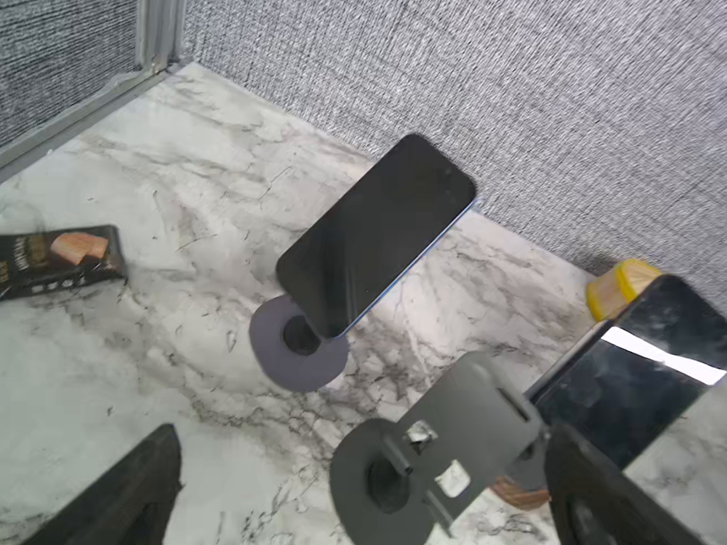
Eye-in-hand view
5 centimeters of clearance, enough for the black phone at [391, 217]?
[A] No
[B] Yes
A
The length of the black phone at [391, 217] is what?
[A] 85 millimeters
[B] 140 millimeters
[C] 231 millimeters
B
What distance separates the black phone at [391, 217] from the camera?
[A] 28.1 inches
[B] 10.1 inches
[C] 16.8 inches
B
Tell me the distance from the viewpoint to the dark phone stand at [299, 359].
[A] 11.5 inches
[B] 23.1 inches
A
